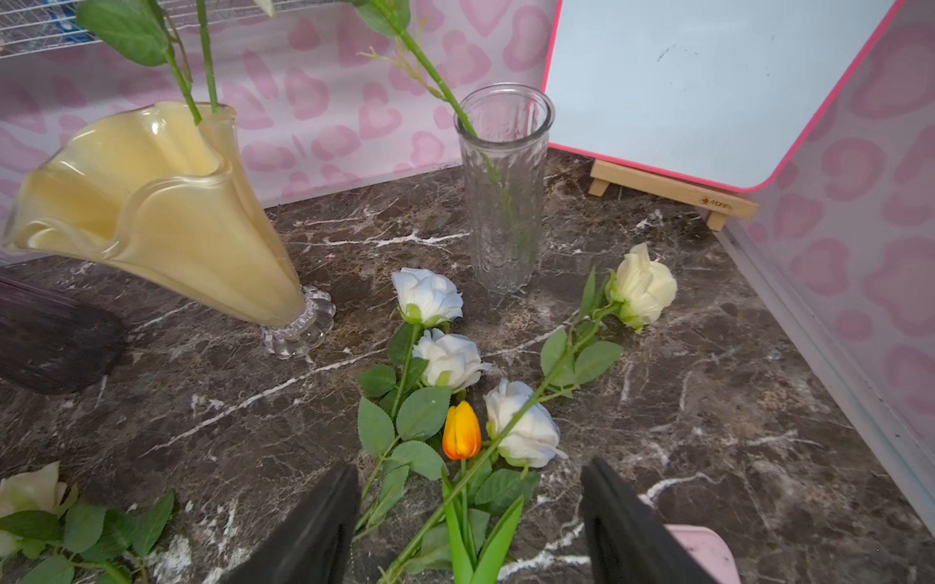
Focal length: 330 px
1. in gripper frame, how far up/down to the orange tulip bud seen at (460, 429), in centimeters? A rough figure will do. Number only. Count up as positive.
-14
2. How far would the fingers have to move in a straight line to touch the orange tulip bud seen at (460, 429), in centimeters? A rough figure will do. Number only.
20
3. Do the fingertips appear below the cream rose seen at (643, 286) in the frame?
yes
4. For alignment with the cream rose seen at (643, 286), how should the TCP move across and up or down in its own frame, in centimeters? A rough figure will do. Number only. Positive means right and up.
18, -5
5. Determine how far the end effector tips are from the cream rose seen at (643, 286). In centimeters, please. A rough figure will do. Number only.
30
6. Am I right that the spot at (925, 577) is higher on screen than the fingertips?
no
